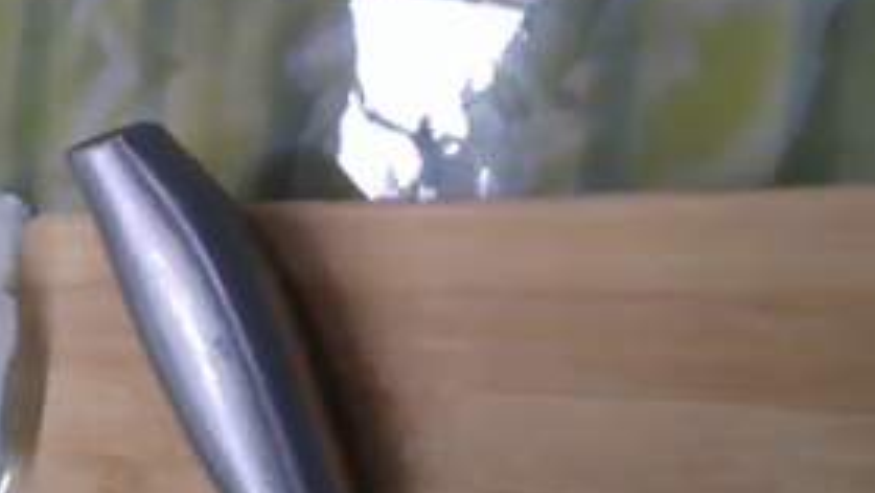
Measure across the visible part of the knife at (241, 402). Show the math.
Real size ≈ 2.9 cm
Edges: (179, 428), (309, 374)
Size in the image = √((309 - 179)² + (428 - 374)²) = 141 px
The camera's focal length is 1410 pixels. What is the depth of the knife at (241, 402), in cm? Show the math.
Distance = focal length × real size / size in the image = 1410 × 2.9 / 141 = 29.0 cm
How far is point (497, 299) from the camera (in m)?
0.278
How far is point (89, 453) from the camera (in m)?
0.329
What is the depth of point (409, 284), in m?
0.287
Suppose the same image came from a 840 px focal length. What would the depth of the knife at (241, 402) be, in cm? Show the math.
Distance = focal length × real size / size in the image = 840 × 2.9 / 141 = 17.3 cm
